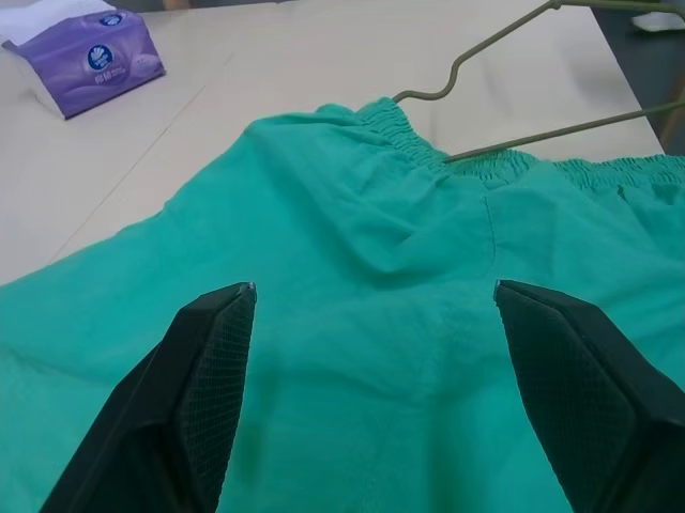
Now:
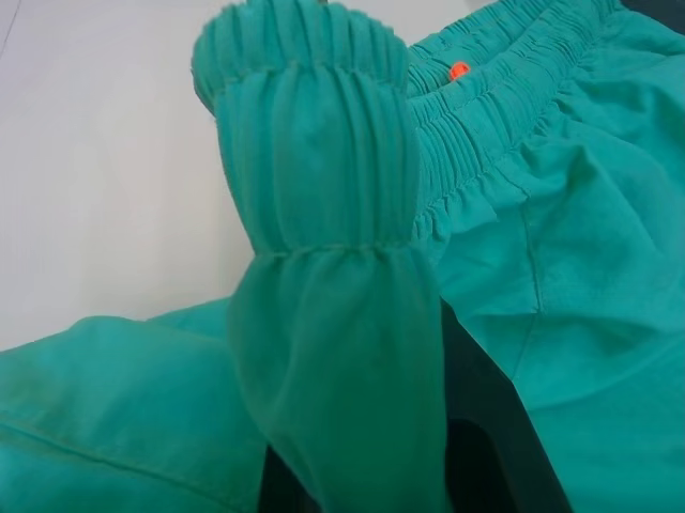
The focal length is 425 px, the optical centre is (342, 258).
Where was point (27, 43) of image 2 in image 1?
[196, 115]
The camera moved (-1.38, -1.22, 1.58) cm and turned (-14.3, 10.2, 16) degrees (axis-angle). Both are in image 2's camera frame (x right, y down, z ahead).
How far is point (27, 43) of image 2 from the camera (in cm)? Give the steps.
Same point in image 1: (196, 115)
Lens distortion: small
Without the rotation = (196, 115) rotated by (14.3, -10.2, -16) degrees = (21, 34)
Parallax in y = 34 − 43 = -9 px, too small to triangulate
Estimated depth ≈ 29.2 cm
